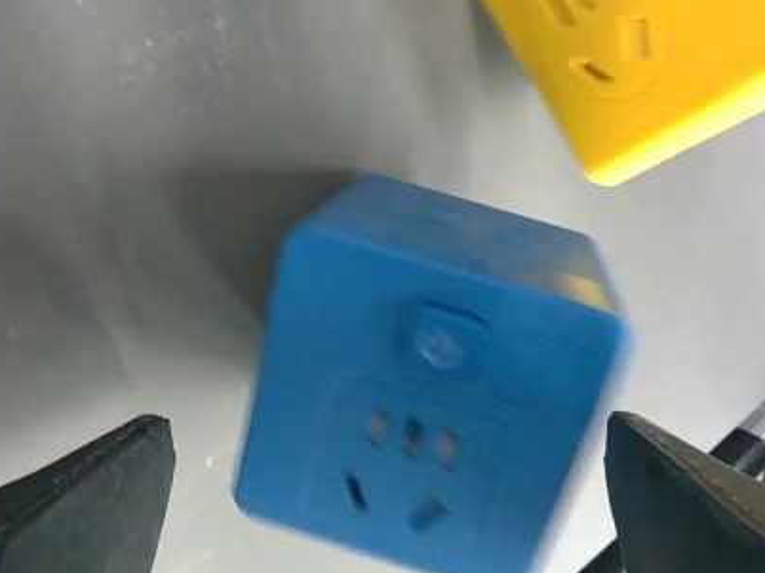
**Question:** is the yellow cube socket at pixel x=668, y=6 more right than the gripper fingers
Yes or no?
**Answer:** yes

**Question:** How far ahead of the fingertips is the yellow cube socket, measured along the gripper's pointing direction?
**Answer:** approximately 48 millimetres

